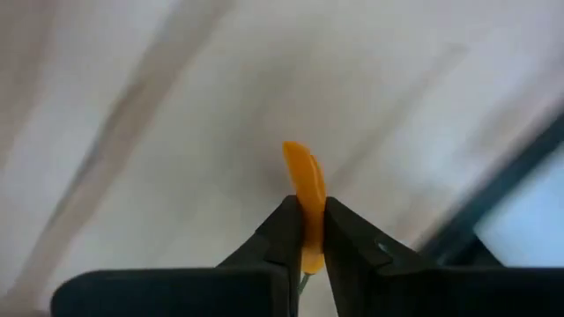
The estimated depth of the point at column 163, row 227 from the camera is 11.8 cm.
The point at column 396, row 141 is at a depth of 11.6 cm.
Of the point at column 133, row 21 and the point at column 184, row 193, the one in front from the camera's view is the point at column 133, row 21.
From the look of it, the point at column 105, row 131 is 9.9 cm from the camera.
The range from the camera to the point at column 180, row 31 is 8.9 cm.
